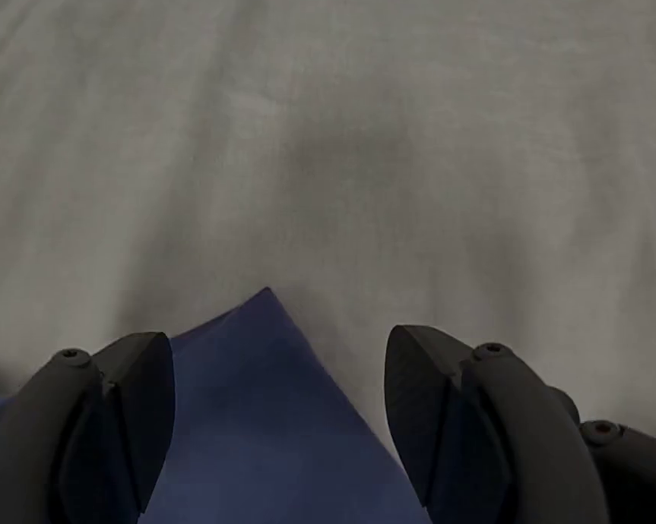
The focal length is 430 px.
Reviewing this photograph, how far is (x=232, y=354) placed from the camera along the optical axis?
0.126 meters

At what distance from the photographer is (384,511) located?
0.354 feet

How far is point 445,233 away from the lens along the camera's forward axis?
144mm

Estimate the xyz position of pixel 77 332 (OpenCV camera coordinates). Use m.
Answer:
(-0.080, 0.027, 0.128)

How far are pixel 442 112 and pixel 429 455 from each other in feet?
0.408

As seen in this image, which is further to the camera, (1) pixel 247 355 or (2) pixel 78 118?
(2) pixel 78 118

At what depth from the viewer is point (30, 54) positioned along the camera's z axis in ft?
0.559

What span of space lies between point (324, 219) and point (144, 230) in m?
0.062

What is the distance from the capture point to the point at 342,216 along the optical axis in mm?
145

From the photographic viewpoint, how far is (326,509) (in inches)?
4.23

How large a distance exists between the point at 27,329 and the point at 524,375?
147 millimetres

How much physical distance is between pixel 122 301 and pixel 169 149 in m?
0.061

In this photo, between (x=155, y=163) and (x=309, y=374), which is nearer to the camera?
(x=309, y=374)

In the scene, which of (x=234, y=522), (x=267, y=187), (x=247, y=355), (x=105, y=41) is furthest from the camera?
(x=105, y=41)

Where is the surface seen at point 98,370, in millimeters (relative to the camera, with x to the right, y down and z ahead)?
(-48, 26, 85)

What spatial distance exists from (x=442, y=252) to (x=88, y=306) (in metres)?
0.118

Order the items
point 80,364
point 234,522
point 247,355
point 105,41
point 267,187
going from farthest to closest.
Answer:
point 105,41, point 267,187, point 247,355, point 234,522, point 80,364

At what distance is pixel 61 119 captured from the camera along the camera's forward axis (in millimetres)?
156

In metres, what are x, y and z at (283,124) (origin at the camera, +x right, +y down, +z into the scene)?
(-0.017, -0.052, 0.158)

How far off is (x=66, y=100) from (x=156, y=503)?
0.165 meters

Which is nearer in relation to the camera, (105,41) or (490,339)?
(490,339)

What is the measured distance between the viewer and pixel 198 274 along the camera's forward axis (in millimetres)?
137

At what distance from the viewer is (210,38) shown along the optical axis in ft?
0.573
